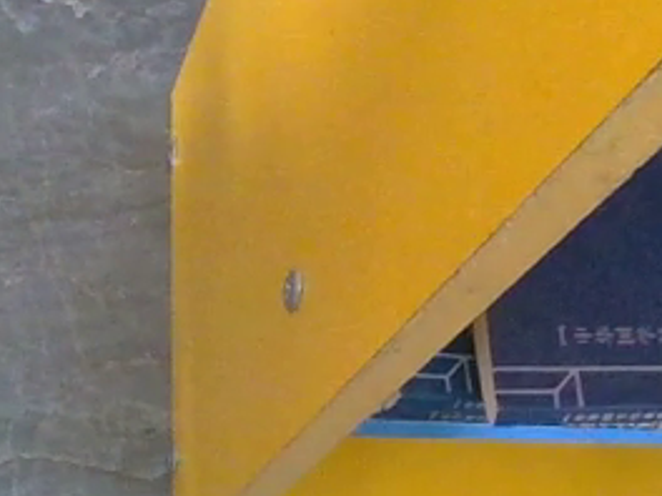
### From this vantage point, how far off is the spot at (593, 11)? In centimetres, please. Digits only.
13.8

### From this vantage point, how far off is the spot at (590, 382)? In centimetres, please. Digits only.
21.6

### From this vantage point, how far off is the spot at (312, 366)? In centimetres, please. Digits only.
23.3

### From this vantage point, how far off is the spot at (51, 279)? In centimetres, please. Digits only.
37.9

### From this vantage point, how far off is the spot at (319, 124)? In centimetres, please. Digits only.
25.0

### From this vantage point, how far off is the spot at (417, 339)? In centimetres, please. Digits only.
19.2

